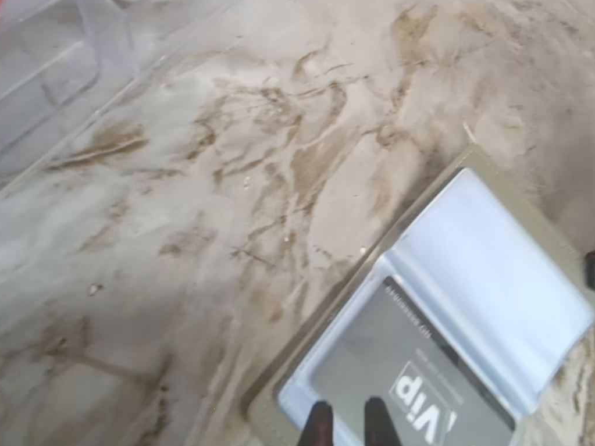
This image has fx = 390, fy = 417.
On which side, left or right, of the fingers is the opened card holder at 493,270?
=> right
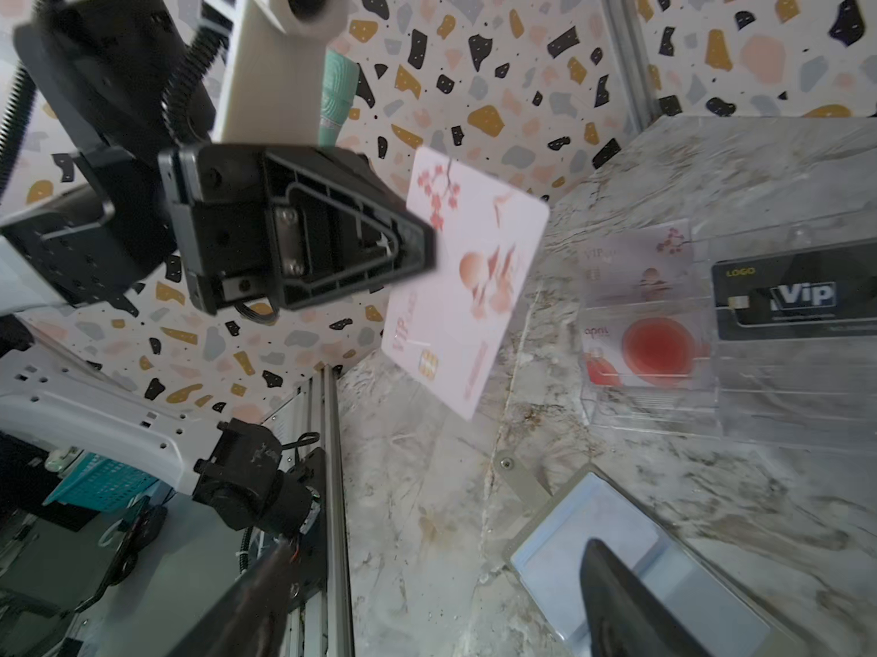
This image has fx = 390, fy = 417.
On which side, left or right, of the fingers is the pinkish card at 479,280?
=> right
